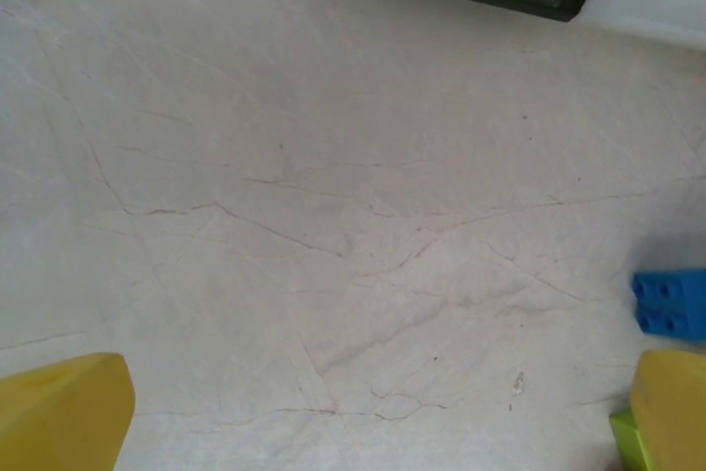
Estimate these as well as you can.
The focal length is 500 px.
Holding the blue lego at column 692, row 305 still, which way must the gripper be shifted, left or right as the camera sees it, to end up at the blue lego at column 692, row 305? right
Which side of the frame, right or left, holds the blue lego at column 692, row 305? right
